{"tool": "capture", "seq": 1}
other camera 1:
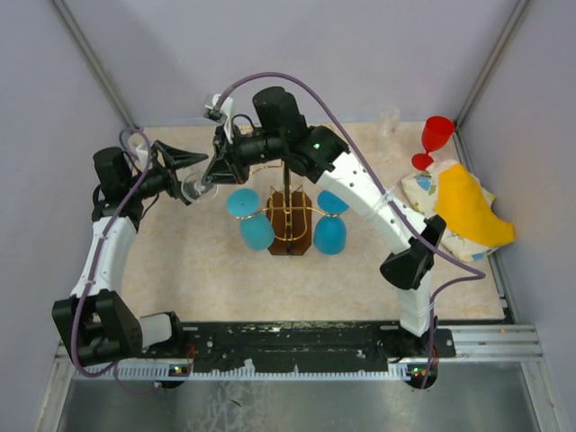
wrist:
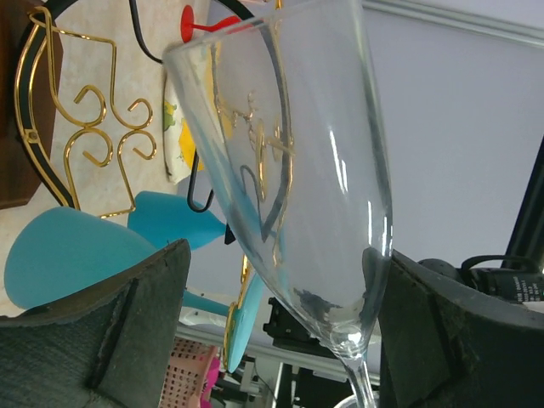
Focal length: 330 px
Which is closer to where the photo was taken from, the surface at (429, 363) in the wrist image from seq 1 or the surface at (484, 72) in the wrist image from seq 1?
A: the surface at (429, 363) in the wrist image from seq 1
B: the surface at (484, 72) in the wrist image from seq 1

A: the surface at (429, 363) in the wrist image from seq 1

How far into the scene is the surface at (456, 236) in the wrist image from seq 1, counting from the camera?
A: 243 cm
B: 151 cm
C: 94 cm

C: 94 cm

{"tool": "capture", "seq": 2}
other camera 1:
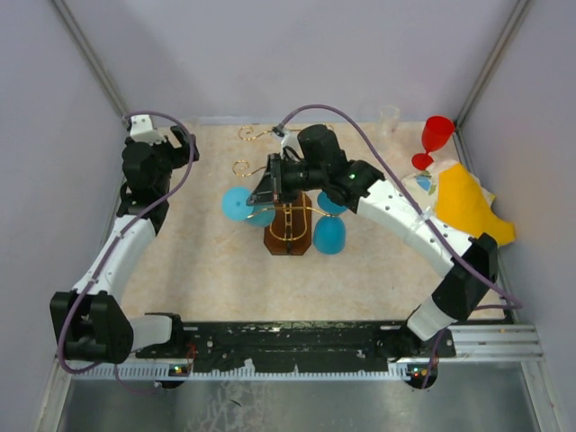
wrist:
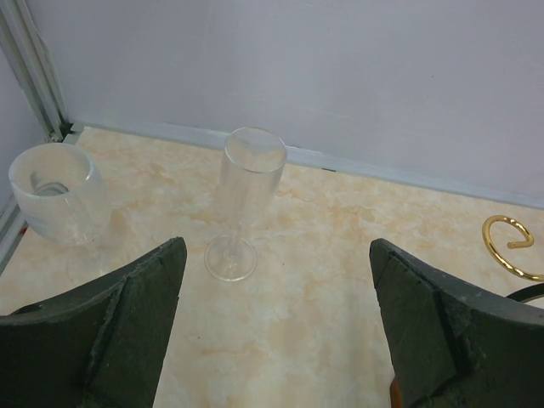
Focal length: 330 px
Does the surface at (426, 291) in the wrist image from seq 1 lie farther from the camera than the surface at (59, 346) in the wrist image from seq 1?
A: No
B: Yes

B: Yes

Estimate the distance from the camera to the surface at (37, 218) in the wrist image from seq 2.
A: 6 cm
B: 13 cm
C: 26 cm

C: 26 cm

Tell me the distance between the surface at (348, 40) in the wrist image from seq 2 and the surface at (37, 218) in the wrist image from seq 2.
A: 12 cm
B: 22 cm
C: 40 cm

C: 40 cm

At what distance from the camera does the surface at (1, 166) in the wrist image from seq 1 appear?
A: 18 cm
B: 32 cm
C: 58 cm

B: 32 cm

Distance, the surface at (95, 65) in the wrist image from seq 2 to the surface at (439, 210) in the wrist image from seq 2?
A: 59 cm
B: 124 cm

A: 59 cm

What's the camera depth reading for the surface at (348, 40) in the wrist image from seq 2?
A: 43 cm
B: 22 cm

A: 43 cm

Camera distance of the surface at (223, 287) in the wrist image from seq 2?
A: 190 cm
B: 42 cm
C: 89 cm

B: 42 cm

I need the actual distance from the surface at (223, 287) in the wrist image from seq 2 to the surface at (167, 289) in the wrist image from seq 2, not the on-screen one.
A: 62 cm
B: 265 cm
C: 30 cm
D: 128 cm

C: 30 cm

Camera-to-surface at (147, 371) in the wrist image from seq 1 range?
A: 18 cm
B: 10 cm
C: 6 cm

B: 10 cm

